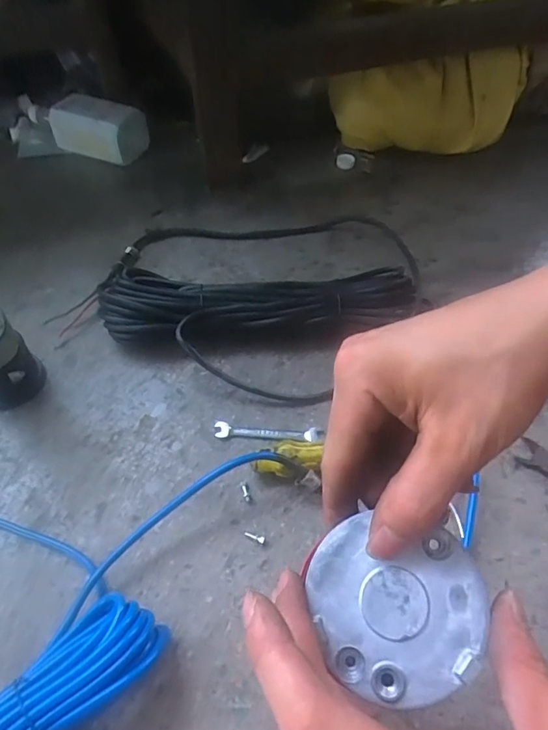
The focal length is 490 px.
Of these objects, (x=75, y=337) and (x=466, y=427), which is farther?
(x=75, y=337)

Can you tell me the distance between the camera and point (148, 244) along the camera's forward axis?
0.713 metres

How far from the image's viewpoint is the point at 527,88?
88.3cm

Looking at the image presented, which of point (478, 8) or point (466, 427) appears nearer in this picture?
point (466, 427)

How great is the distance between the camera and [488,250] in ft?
2.392

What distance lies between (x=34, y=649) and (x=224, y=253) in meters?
0.507

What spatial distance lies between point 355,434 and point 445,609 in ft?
0.264

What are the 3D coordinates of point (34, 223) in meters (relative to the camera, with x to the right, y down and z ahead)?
(-0.356, -0.211, 0.727)

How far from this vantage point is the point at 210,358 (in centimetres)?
58.5

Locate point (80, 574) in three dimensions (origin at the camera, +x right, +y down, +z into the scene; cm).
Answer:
(-17.0, 18.4, 42.9)

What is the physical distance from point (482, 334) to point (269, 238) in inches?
22.36

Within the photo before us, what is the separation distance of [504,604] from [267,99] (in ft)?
2.840

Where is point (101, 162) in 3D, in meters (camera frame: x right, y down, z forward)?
(-0.293, -0.344, 0.832)

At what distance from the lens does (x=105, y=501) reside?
471 millimetres

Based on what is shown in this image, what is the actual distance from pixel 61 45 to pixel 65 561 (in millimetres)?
946

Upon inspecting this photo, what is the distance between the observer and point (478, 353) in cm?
19.0

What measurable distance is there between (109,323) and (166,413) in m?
0.129

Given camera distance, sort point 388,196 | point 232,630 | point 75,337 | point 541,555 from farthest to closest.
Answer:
point 388,196 → point 75,337 → point 541,555 → point 232,630

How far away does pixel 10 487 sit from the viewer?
481 millimetres

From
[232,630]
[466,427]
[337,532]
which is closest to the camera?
[466,427]

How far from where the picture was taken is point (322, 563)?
0.215 meters

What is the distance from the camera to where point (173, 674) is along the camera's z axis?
0.385 meters
